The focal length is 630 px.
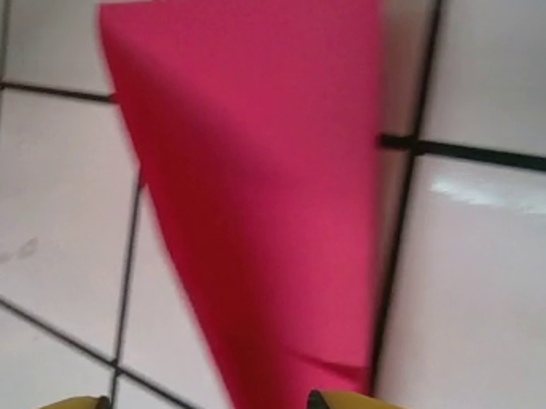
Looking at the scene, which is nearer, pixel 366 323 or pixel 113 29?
pixel 366 323

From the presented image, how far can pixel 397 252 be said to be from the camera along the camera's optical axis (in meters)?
0.172

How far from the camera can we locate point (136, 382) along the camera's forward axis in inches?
9.10

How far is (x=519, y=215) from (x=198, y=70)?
0.093 m

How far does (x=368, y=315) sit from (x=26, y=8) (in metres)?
0.200

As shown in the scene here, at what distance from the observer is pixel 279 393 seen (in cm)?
18.2

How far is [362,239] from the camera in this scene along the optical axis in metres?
0.168

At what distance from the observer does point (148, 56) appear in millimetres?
188

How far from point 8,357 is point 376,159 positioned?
204 millimetres

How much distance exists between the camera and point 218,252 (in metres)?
0.188

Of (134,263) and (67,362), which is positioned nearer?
(134,263)

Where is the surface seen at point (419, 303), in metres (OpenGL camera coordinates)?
(0.037, -0.025, -0.169)

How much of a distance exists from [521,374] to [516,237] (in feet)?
0.106

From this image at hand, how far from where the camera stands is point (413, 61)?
168mm

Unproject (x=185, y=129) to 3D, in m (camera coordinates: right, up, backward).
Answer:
(-0.026, 0.022, -0.187)

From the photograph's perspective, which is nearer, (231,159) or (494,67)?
(494,67)

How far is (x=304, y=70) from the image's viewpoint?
16.9 cm

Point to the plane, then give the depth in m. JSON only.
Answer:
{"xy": [284, 204], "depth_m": 0.176}
